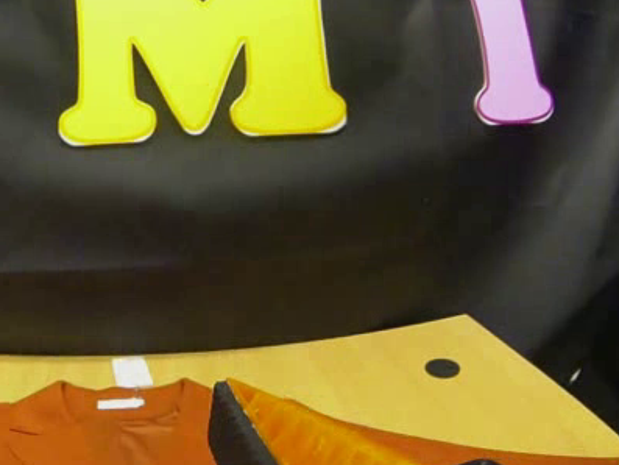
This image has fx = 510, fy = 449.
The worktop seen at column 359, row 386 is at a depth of 61.5 centimetres.
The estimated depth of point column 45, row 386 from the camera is 54.0 centimetres.
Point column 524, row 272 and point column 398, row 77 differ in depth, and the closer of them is point column 398, row 77.
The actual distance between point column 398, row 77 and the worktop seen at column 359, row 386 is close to 43.8 centimetres.
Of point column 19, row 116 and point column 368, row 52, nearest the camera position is point column 19, row 116.
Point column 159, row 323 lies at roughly 64.2 centimetres from the camera.
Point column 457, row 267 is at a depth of 77.3 centimetres.
